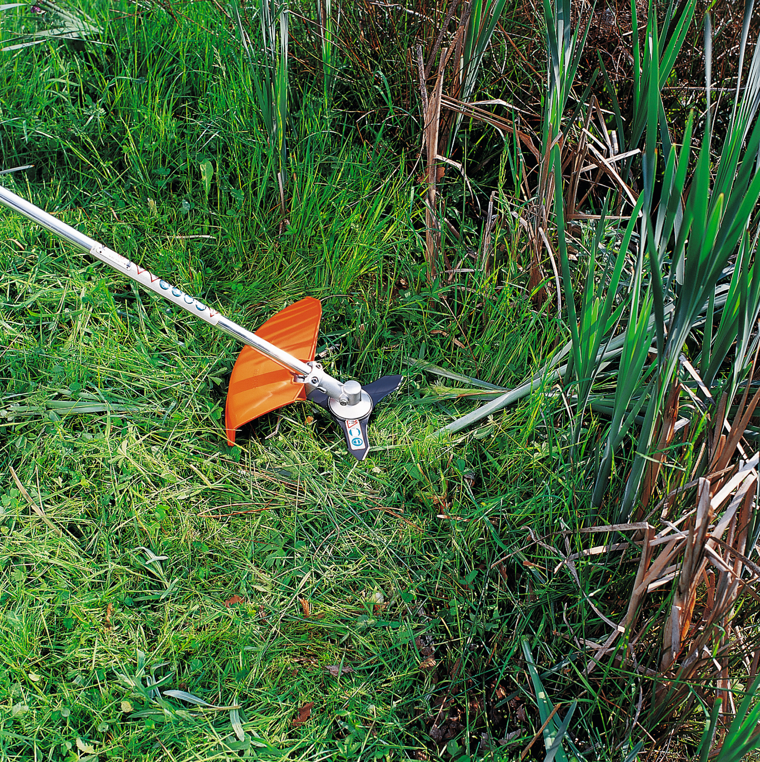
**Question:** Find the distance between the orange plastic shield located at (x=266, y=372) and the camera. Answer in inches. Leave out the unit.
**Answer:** 84.9

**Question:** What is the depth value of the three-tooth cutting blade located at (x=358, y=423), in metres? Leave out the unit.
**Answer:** 2.153

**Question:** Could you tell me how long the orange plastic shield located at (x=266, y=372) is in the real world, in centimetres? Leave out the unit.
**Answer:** 37.3

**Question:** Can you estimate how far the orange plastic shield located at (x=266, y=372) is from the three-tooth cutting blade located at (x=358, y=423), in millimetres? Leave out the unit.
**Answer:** 234

